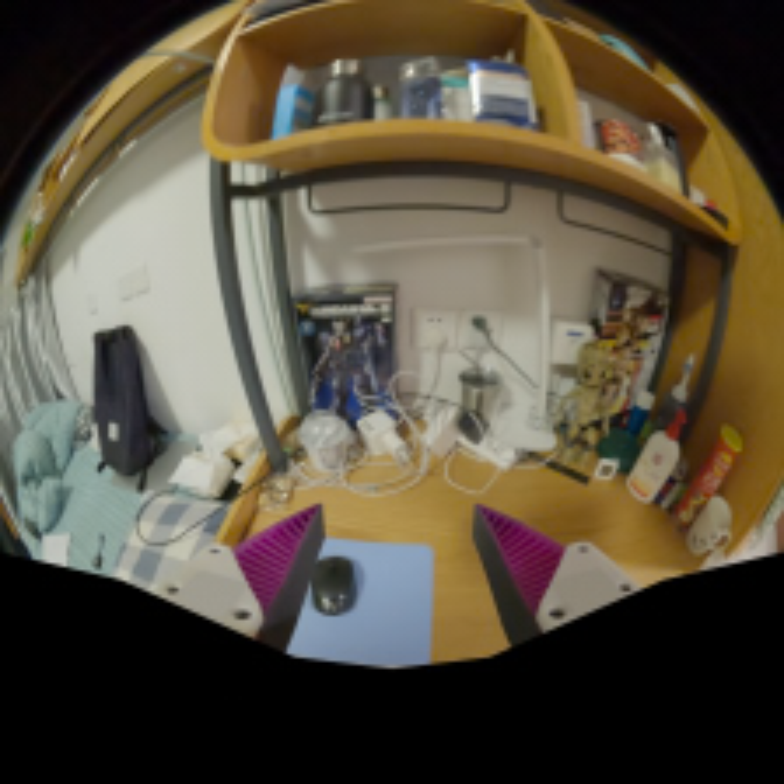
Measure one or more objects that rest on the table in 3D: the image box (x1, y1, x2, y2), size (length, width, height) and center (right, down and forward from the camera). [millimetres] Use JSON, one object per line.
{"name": "white power adapter", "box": [357, 410, 410, 466], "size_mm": [111, 58, 64], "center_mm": [-9, 95, 605]}

